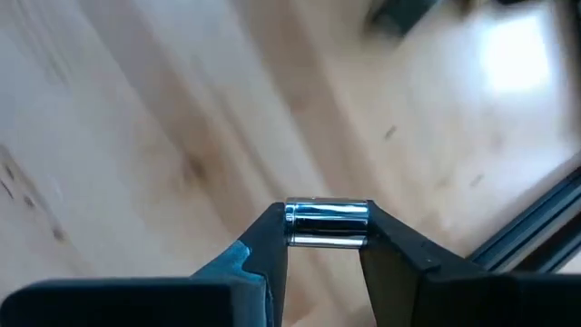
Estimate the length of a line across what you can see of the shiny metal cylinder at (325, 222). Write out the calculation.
Physical span ≈ 1.6 cm
Endpoints: (325, 247), (327, 198)
Span in pixels = √((327 − 325)² + (247 − 198)²) = 49 px
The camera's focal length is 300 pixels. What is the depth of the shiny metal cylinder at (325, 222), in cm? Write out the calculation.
Distance = focal length × physical span / span in pixels = 300 × 1.6 / 49 = 9.8 cm
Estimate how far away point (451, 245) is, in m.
0.295
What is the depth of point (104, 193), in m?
0.196
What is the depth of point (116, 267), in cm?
20.4
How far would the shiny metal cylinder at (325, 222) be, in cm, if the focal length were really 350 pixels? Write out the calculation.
Distance = focal length × physical span / span in pixels = 350 × 1.6 / 49 = 11.4 cm
